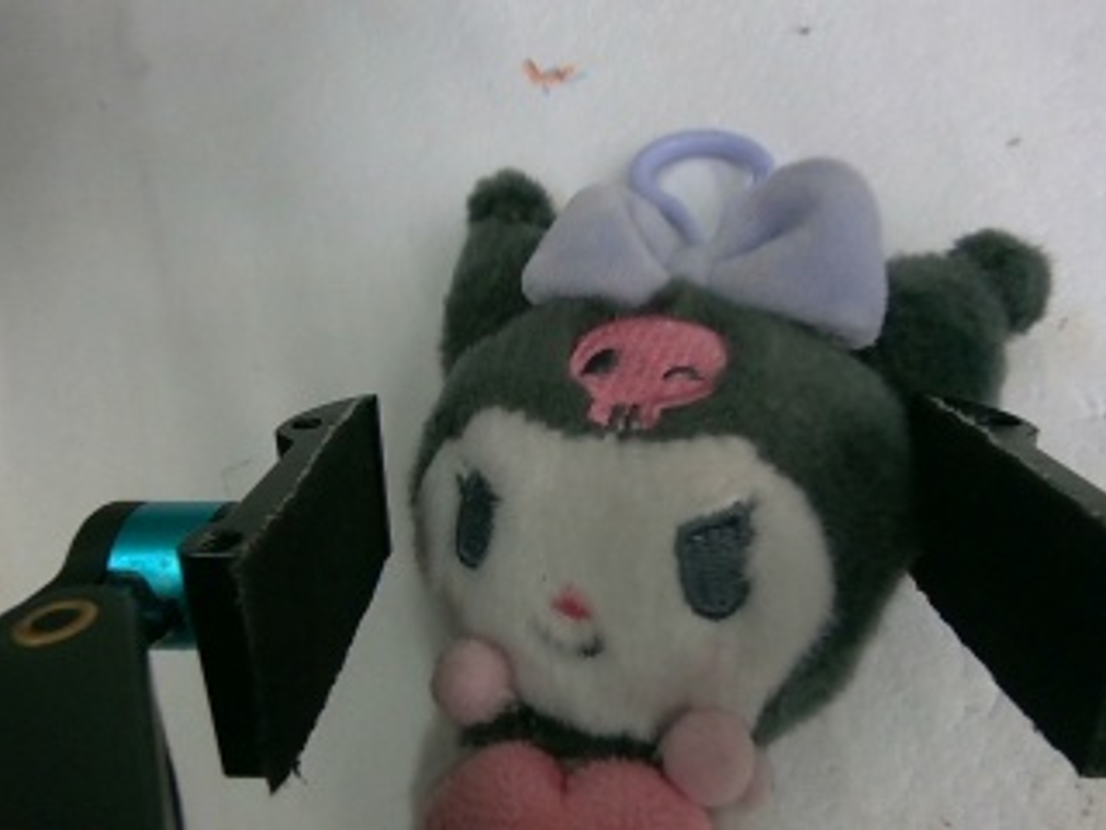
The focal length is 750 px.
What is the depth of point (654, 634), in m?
0.076
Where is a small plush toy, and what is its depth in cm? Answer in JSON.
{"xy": [661, 492], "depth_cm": 7.7}
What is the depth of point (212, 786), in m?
0.121
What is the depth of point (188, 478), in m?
0.142
